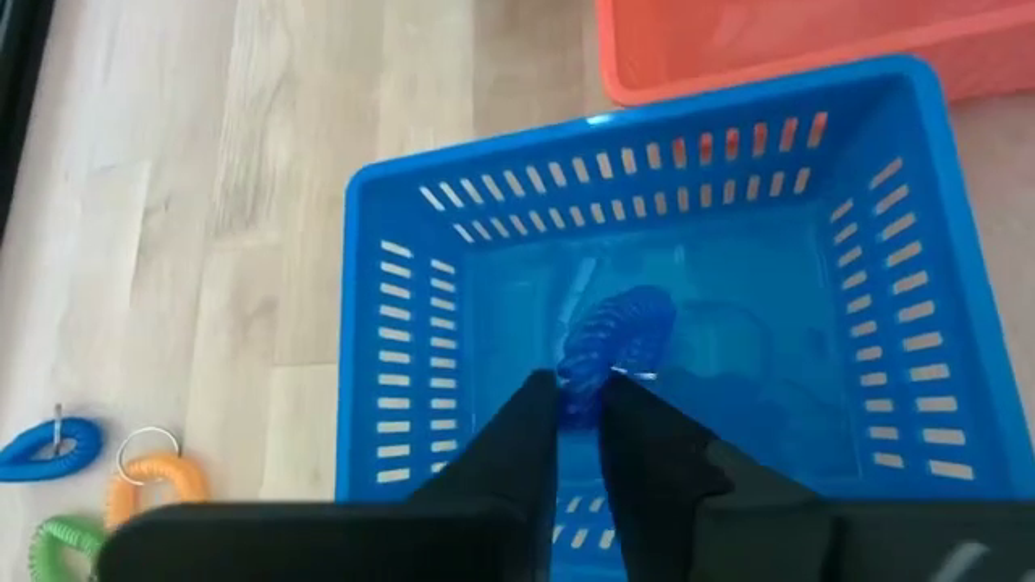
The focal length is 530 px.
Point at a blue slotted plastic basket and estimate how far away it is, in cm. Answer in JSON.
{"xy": [390, 325], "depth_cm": 16.3}
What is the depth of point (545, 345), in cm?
19.0
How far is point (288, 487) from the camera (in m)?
0.212
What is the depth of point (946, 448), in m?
0.116
